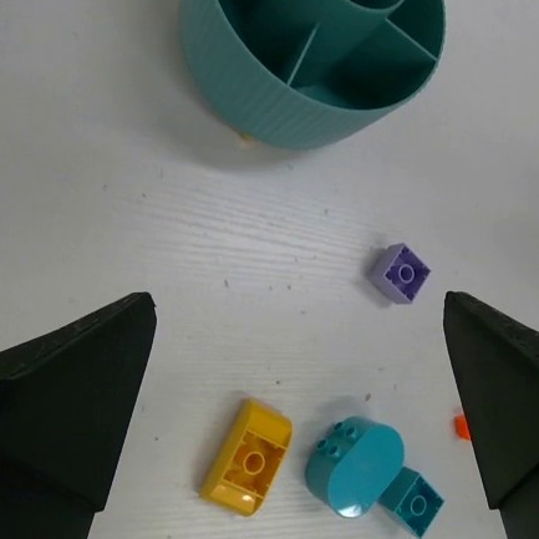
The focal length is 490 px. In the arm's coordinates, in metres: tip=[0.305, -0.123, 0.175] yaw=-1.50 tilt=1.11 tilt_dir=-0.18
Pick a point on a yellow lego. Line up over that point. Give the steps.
Yellow lego: at (240, 478)
Going straight down, the gripper lands at: (183, 317)
Error right in the picture ≈ 0.033 m
Error up in the picture ≈ -0.096 m
Picture right, in the arm's axes = (cos(yaw), sin(yaw)) = (cos(-1.50), sin(-1.50)) = (0.071, -0.997)
Picture up, in the arm's axes = (-sin(yaw), cos(yaw)) = (0.997, 0.071)
Move = error right * picture right + error up * picture up = 0.033 * (0.071, -0.997) + (-0.096) * (0.997, 0.071) = (-0.093, -0.040) m
Goal = tip + move = (0.305, -0.123) + (-0.093, -0.040) = (0.212, -0.163) m
Distance to move = sqrt((-0.093)^2 + (-0.040)^2) = 0.101 m
Lined up before moving (within 0.02 m)? 0.101 >= 0.02, so no
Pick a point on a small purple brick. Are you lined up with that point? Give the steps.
Small purple brick: at (401, 273)
Going straight down, the gripper lands at: (183, 317)
Error right in the picture ≈ 0.156 m
Error up in the picture ≈ 0.032 m
Picture right, in the arm's axes = (cos(yaw), sin(yaw)) = (cos(-1.50), sin(-1.50)) = (0.071, -0.997)
Picture up, in the arm's axes = (-sin(yaw), cos(yaw)) = (0.997, 0.071)
Move = error right * picture right + error up * picture up = 0.156 * (0.071, -0.997) + 0.032 * (0.997, 0.071) = (0.043, -0.153) m
Goal = tip + move = (0.305, -0.123) + (0.043, -0.153) = (0.348, -0.276) m
Distance to move = sqrt(0.043^2 + (-0.153)^2) = 0.159 m
Lined up (within 0.02 m)? 0.159 >= 0.02, so no
